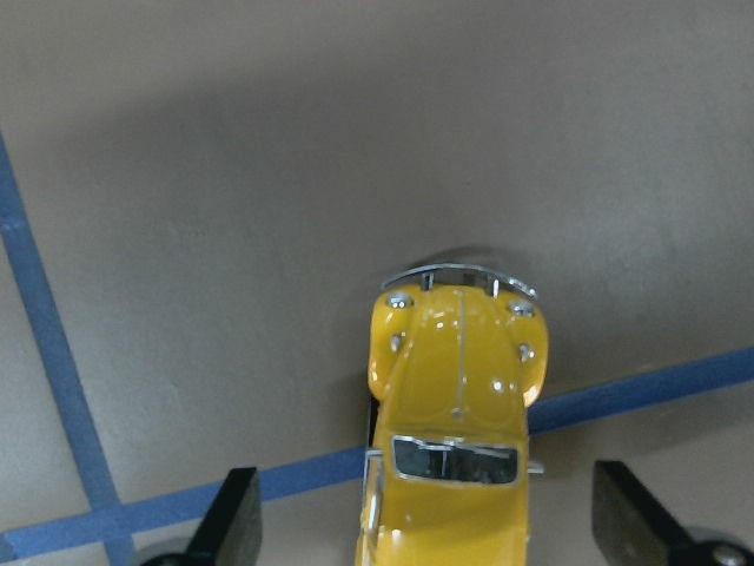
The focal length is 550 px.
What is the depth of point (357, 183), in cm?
16.3
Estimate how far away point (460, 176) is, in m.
0.162
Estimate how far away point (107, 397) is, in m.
0.173
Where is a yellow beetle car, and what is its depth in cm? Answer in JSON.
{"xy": [460, 330], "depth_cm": 14.2}
